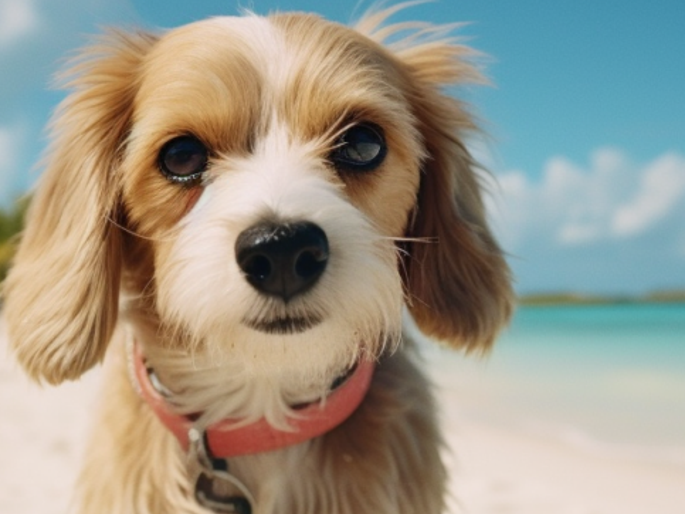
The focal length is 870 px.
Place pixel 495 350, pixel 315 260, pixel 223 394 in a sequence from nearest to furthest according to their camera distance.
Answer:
1. pixel 315 260
2. pixel 223 394
3. pixel 495 350

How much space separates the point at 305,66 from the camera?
1.90 metres

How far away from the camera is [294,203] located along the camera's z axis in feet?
5.42

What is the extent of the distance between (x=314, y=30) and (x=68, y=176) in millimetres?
684

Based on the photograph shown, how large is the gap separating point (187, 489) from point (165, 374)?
0.27m

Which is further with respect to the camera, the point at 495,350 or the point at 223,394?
the point at 495,350

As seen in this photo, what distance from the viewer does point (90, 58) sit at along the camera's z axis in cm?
223

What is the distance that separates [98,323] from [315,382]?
0.52 m

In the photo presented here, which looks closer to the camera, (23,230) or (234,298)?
(234,298)

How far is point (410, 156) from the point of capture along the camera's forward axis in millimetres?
2082

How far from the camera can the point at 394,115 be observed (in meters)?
2.02

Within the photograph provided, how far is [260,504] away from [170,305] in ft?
1.63

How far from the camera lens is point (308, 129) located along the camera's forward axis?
75.0 inches

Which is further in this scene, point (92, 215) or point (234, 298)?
point (92, 215)

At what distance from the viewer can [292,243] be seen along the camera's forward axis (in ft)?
5.27

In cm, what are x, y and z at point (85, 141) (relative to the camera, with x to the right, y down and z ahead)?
(-63, -28, 209)

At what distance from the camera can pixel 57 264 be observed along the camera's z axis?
1.99 m

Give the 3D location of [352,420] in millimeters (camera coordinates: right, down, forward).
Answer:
(19, 380, 2010)

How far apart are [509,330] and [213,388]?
81cm

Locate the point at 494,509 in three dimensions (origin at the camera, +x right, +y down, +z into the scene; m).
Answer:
(0.86, 1.45, 5.04)

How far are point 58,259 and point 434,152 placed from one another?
96 centimetres

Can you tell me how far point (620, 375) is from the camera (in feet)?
52.9

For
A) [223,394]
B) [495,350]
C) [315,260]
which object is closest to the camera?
[315,260]
